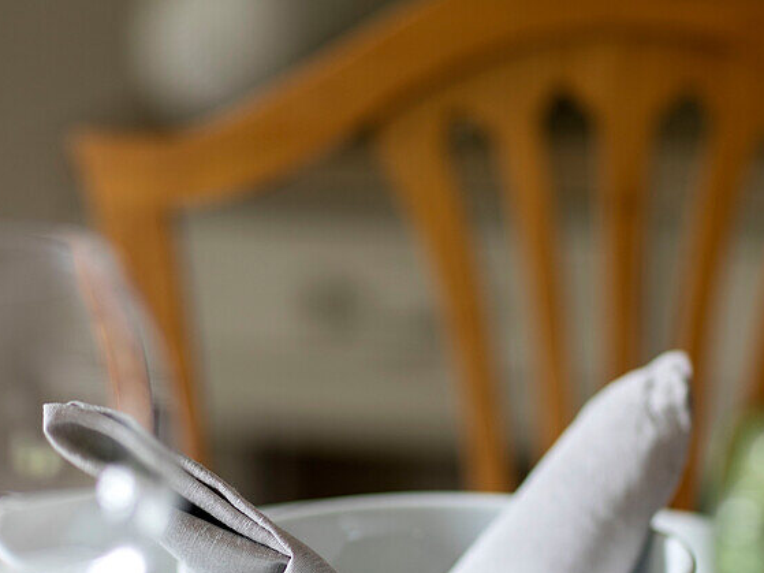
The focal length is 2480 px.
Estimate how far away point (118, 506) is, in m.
0.646
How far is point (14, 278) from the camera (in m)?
0.952
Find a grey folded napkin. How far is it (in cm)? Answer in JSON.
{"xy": [505, 561], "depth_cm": 80.6}
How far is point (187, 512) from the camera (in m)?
0.750
